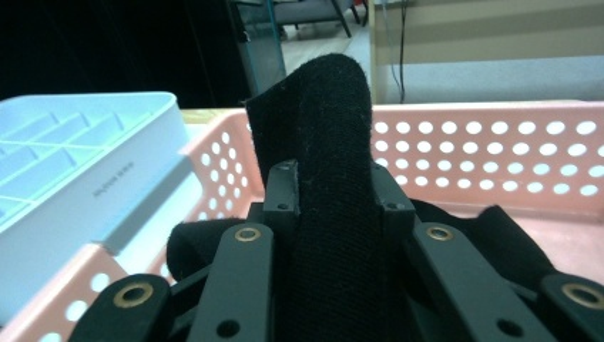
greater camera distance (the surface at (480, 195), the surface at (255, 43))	surface at (255, 43)
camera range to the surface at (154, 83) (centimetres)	145.8
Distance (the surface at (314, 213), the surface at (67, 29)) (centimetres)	151.7
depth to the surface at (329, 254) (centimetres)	6.9
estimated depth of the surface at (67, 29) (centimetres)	117.1
